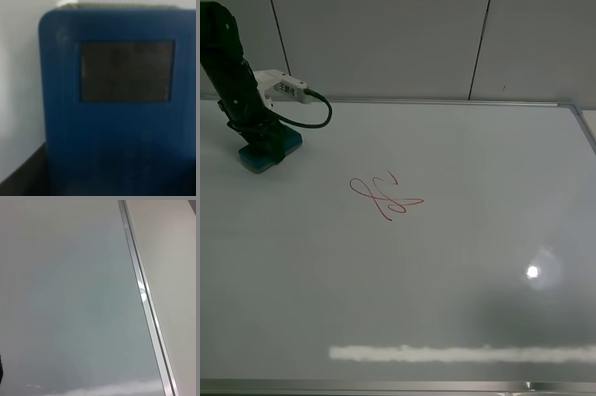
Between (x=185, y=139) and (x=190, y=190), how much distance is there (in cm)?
2.2

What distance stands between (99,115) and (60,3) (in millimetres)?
65

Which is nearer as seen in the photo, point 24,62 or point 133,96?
point 133,96

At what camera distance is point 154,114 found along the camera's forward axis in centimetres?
8.2

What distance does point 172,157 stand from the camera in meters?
0.087

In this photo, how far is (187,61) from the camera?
7.7 centimetres

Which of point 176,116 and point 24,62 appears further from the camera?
point 24,62

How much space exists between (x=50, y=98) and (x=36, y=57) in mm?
45

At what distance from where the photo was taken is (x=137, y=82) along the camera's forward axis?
7.9 cm

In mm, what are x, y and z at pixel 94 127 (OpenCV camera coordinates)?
(-1, 11, 83)

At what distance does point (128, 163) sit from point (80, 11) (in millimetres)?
58

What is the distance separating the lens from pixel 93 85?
0.259 ft

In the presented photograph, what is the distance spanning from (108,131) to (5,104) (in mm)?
67

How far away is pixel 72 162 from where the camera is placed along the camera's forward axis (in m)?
0.088

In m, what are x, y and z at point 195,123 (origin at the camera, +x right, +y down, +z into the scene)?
(0.036, 0.009, 0.084)

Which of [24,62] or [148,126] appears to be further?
[24,62]

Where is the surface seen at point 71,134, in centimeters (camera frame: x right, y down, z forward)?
(-1.0, 1.4, 8.4)

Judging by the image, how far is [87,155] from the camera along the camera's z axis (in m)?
0.087

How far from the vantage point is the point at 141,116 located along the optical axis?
0.269ft

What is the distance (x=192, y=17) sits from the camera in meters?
0.073

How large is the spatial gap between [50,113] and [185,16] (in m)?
0.057
